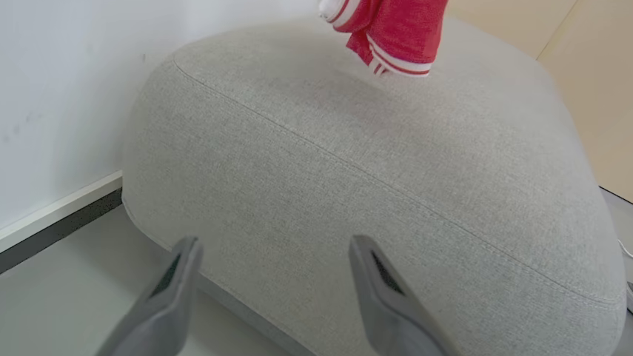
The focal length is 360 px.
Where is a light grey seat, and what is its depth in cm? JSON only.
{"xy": [386, 195], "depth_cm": 32.3}
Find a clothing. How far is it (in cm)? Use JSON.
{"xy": [393, 1], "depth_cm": 29.6}
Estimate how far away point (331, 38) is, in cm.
46.9
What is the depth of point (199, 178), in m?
0.384
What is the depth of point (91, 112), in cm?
49.3
